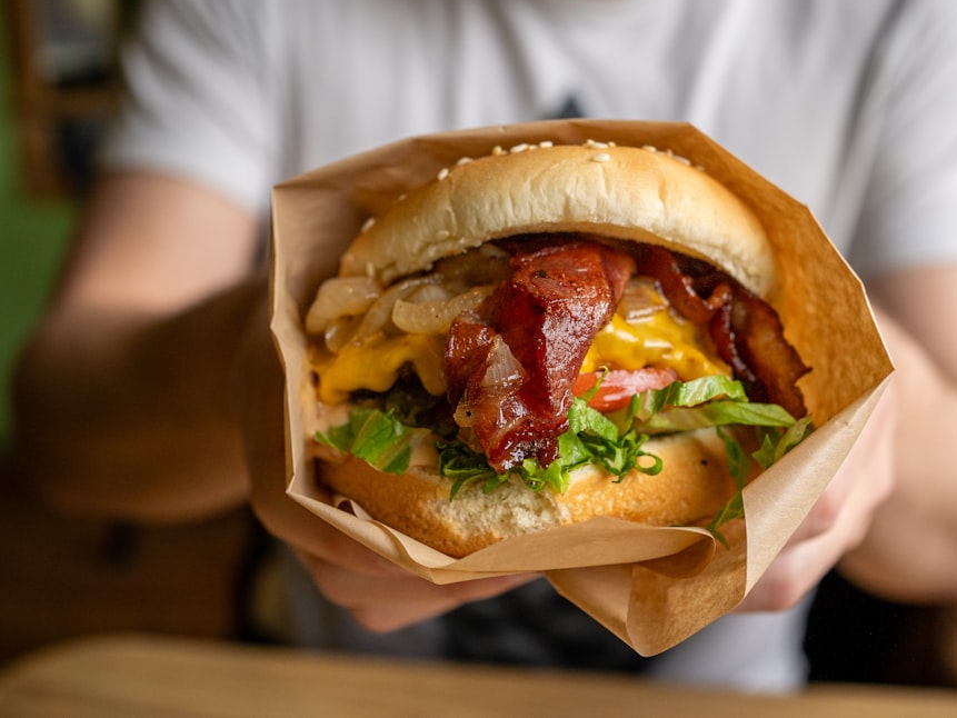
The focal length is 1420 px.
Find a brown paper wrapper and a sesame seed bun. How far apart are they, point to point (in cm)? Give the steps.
Brown paper wrapper: pixel (600, 551), depth ~ 31.9 cm
Sesame seed bun: pixel (567, 206), depth ~ 33.3 cm
Offset in the image plane ~ 8.0 cm
Depth offset = 33.3 - 31.9 = 1.4 cm
Total distance = sqrt(offset in the image plane**2 + depth offset**2) = sqrt(8.0**2 + 1.4**2) = 8.1 cm
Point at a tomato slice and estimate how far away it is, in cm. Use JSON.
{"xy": [621, 386], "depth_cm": 34.3}
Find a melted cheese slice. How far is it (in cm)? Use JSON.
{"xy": [601, 352], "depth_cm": 34.4}
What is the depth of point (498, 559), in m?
0.312
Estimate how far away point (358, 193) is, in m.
0.376
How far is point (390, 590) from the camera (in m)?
0.348
